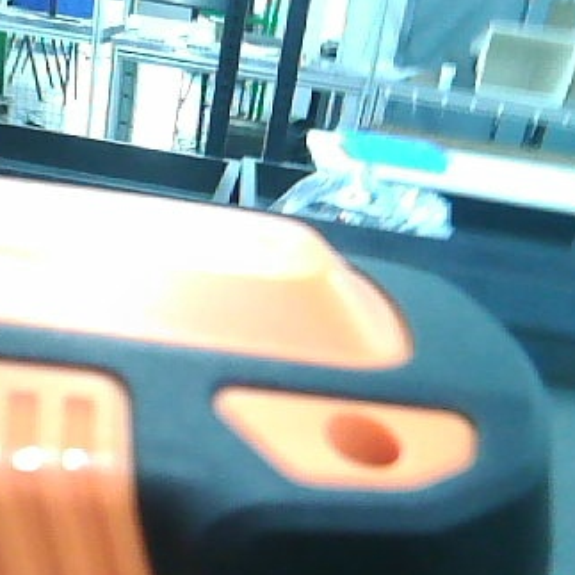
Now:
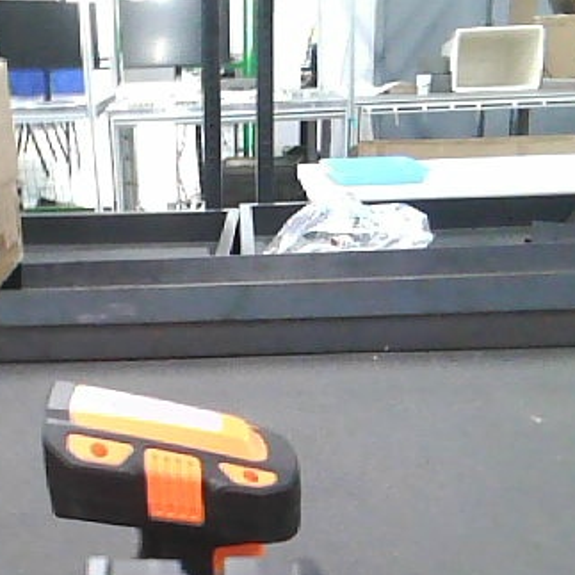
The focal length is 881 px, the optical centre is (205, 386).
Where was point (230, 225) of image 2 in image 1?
[229, 177]
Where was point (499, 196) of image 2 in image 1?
[526, 204]
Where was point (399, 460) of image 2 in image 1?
hidden
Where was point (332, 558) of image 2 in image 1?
out of view
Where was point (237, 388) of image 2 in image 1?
hidden
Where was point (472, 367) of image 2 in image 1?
hidden
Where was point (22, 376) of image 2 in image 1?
out of view
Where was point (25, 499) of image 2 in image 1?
out of view
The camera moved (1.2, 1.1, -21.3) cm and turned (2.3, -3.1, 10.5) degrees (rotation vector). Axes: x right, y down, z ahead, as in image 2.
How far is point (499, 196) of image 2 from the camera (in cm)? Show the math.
Match in image 1: (526, 204)
Lens distortion: small
Without the rotation = (526, 204) rotated by (-2.3, 3.1, -10.5) degrees = (542, 177)
Disparity in x = 542 - 499 = 43 px
Pixels from centre = 542 - 205 = 337 px
Depth = (focal length * move right - pixels from centre * move ahead) / disparity = (881 * 1.2 - 337 * (-21.3)) / 43 = (1057.2 - (-7178.1)) / 43 = 8235.3 / 43 = 191.5 cm
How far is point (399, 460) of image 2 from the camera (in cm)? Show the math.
Match in image 1: hidden, so can't triangulate
Estimated depth ≈ 69.4 cm
